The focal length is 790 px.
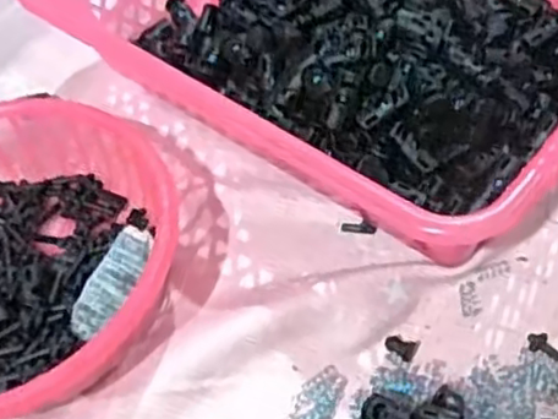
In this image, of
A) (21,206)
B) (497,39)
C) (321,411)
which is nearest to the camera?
(321,411)

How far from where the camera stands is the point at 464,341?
1.191 feet

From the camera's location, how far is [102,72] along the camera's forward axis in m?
0.507

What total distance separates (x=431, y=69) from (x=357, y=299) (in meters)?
0.115

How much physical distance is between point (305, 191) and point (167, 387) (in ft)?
0.411

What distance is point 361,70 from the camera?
37.5 cm

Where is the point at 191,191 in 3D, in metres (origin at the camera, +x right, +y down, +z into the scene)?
(-0.046, -0.009, 0.440)

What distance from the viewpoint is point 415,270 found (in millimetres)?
383

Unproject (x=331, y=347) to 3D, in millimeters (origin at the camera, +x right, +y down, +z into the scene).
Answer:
(25, 65, 369)

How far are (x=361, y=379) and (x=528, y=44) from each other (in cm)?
19.3

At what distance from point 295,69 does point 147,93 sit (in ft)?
0.388

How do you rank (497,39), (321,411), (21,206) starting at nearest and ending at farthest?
(321,411), (497,39), (21,206)

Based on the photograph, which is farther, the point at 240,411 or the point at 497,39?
the point at 497,39

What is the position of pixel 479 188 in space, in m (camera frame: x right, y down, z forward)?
(0.093, -0.010, 0.359)

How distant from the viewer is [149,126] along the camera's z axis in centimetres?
46.5

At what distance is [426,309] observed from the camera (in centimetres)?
37.6

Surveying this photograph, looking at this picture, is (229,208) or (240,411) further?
(229,208)

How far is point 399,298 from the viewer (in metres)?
0.376

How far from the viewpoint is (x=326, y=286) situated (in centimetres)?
37.4

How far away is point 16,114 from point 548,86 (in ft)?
0.919

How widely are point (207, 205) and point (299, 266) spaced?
0.063m

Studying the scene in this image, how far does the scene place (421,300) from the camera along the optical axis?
0.377m
